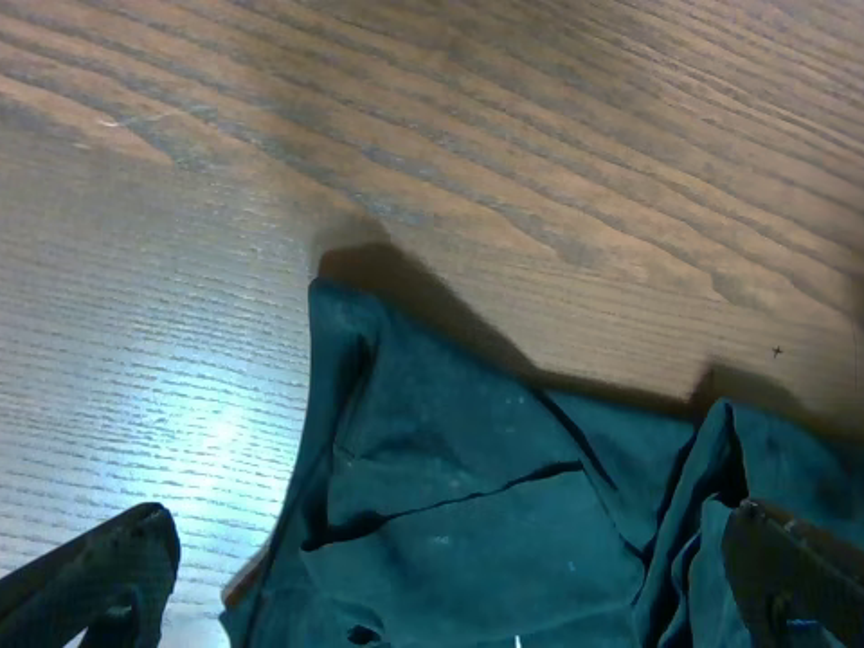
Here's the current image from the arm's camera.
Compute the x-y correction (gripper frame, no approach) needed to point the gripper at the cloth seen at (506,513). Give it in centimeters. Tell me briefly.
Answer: It's 2.4 cm to the right and 11.1 cm down.
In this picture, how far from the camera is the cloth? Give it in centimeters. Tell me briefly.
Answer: Estimated at 25.1 cm.
